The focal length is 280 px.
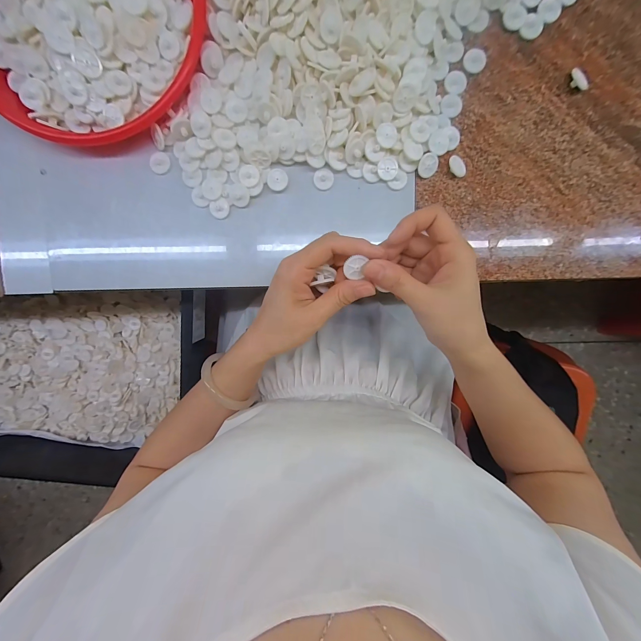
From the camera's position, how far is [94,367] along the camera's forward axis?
19.35 inches

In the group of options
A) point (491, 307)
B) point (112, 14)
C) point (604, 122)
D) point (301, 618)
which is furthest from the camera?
point (491, 307)

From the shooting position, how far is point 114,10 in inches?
9.87

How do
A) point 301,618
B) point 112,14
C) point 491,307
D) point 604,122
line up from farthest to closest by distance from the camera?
point 491,307
point 604,122
point 112,14
point 301,618

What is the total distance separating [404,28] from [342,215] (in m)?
0.171

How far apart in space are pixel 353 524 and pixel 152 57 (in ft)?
1.413

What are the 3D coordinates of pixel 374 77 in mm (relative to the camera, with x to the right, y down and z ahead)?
(49, -220, 251)

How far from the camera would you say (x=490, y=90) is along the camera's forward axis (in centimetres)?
28.3

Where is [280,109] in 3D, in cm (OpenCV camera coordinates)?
(-3.9, -20.7, 27.3)

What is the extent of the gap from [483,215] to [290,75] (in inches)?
9.31

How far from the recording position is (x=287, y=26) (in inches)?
9.92

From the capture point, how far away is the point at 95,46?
25.3 cm

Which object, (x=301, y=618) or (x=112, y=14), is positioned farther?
(x=112, y=14)

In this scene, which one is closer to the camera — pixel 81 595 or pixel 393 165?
pixel 81 595

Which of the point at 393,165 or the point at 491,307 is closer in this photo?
the point at 393,165

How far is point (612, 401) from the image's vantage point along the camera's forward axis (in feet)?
3.568

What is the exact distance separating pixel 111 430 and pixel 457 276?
2.039 feet

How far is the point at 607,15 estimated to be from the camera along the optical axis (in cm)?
27.6

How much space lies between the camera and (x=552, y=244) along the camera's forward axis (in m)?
0.294

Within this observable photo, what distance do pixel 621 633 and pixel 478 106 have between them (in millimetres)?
405

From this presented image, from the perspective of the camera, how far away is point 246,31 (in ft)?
0.856

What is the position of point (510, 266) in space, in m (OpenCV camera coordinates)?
(0.205, -0.058, 0.299)

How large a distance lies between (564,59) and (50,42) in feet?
1.613
